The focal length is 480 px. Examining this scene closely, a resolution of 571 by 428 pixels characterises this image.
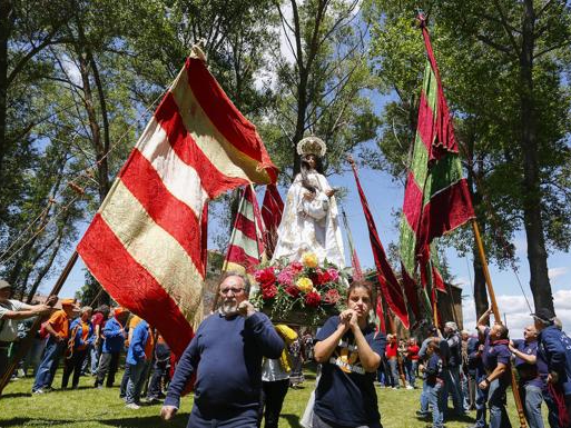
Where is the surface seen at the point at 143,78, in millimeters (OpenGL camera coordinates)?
(-6536, 6243, -22184)

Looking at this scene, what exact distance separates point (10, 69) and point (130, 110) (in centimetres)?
643

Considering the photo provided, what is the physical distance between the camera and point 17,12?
53.8ft

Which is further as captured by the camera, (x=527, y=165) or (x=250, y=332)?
(x=527, y=165)

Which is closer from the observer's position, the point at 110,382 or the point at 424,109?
the point at 424,109

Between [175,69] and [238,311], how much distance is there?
17.3m

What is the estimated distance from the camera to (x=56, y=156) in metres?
28.6

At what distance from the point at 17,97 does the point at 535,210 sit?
20772 mm

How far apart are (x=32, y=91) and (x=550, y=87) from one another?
69.2 ft

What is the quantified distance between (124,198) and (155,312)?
1.50m

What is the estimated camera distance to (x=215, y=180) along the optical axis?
690 cm

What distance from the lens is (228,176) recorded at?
22.9ft

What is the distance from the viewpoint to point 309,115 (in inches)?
947

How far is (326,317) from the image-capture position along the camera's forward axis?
6.05 metres

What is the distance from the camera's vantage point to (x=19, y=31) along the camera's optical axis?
686 inches

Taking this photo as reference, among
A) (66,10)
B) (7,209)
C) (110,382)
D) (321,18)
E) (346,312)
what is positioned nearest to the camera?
(346,312)

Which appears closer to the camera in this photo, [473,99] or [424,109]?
[424,109]

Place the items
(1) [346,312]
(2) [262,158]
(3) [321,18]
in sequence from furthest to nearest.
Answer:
1. (3) [321,18]
2. (2) [262,158]
3. (1) [346,312]

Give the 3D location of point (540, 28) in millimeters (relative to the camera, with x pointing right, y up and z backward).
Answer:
(9682, 7062, -17636)

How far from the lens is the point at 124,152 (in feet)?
90.6

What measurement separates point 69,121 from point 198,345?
25.4m

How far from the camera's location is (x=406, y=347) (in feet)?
63.5

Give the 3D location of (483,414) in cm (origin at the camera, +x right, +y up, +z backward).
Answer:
(347, -351, -818)
